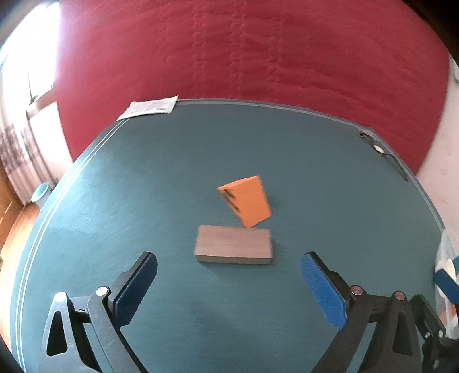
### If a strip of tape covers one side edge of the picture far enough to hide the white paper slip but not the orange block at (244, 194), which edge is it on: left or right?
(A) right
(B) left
B

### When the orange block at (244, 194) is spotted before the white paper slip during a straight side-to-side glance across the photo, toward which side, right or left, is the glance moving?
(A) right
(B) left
B

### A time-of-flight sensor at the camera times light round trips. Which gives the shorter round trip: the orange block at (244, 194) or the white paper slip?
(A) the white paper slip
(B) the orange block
B

